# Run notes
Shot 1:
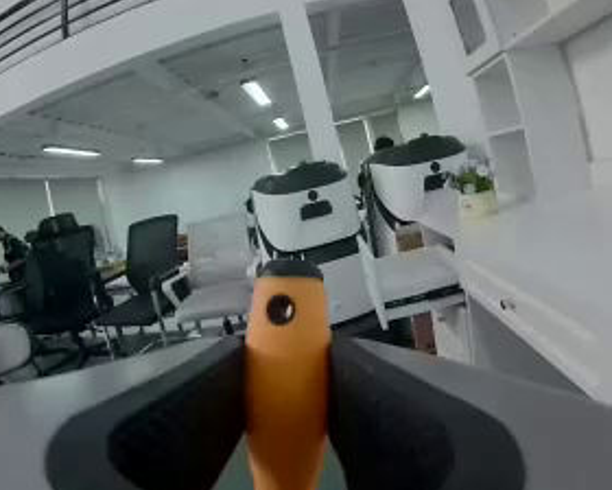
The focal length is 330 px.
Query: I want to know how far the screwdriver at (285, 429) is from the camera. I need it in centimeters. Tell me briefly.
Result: I'd estimate 11 cm.
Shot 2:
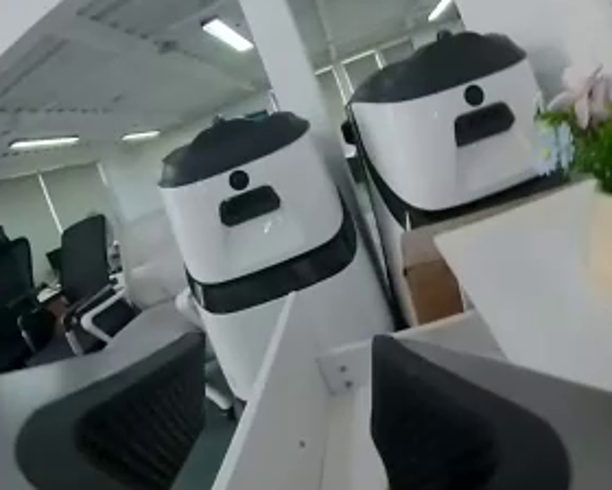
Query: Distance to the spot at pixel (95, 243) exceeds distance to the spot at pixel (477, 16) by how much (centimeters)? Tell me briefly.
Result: Roughly 49 cm.
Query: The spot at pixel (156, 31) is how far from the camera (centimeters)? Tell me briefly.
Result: That's 268 cm.
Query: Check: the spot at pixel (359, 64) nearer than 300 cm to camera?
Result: Nope.
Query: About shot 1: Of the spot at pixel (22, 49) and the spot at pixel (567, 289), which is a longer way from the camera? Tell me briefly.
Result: the spot at pixel (22, 49)
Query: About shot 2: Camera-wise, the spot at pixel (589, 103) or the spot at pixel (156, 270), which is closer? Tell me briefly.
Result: It looks like the spot at pixel (589, 103) is nearer.
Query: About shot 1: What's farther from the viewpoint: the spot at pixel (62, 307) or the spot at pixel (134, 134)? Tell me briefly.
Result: I think the spot at pixel (134, 134).
